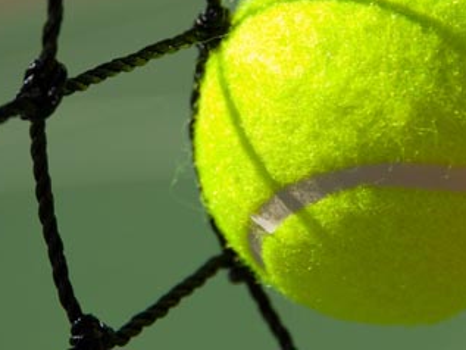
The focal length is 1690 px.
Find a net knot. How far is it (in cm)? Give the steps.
Position in the image: (41, 88)
Edges: (30, 119), (53, 59)
Apparent span = sqrt((53 - 30)^2 + (119 - 59)^2) = 64 px
Physical span ≈ 1.1 cm
Depth = focal length * physical span / apparent span = 1690 * 1.1 / 64 = 29.0 cm
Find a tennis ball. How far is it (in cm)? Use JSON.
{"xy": [381, 131], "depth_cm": 28.6}
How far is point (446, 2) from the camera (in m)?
0.293
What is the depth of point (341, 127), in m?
0.287
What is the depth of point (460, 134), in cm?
28.6
